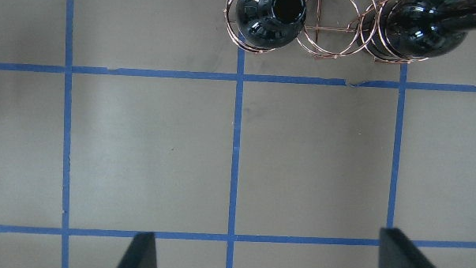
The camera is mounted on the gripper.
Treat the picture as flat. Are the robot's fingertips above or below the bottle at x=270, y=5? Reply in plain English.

The robot's fingertips appear below the bottle at x=270, y=5 in the picture.

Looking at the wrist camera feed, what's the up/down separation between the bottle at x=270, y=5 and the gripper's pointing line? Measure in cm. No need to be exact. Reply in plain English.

It's 12 centimetres up.

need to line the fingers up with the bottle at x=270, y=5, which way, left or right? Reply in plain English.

Right, as far as I can tell.

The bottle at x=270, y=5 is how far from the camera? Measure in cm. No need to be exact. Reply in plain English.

About 28 centimetres from the camera.

